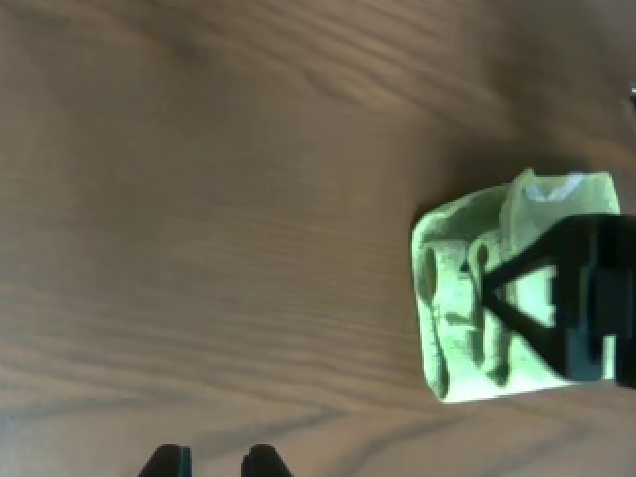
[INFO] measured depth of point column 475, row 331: 15.5 inches
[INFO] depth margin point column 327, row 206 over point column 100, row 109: 2.4 inches
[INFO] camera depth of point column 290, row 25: 15.2 inches
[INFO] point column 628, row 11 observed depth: 21.0 inches
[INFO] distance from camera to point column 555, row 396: 18.1 inches
